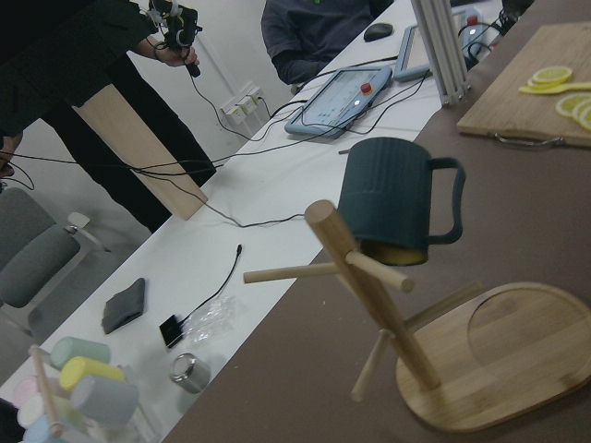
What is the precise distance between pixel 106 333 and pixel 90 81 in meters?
0.589

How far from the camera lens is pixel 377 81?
1189mm

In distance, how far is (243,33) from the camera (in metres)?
2.627

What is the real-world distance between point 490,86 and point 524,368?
1.774ft

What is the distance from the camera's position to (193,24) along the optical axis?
114.0 cm

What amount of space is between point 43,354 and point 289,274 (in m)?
0.665

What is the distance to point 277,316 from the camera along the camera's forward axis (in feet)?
2.179

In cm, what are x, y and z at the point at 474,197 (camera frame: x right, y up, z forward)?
(26.6, 4.1, 64.2)

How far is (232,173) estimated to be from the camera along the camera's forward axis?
4.246 feet

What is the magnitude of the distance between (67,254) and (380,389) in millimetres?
1933

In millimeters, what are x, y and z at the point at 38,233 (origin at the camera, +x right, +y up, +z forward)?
(-1217, -42, 2025)

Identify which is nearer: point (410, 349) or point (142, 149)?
point (410, 349)

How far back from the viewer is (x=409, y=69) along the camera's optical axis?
116.1cm

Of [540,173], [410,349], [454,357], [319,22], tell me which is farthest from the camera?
[319,22]

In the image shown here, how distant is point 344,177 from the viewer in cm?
38.6

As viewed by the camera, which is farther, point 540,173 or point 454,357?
point 540,173

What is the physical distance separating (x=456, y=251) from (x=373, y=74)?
31.45 inches

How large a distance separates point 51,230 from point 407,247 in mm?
2074

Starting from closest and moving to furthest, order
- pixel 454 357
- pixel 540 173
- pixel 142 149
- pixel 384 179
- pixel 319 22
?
pixel 384 179 → pixel 454 357 → pixel 540 173 → pixel 142 149 → pixel 319 22

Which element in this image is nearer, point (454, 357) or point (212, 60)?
point (454, 357)

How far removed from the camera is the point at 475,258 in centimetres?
56.9

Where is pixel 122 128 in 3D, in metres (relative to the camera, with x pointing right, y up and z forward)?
(-0.425, 0.234, 1.052)

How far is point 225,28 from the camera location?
2.543 meters
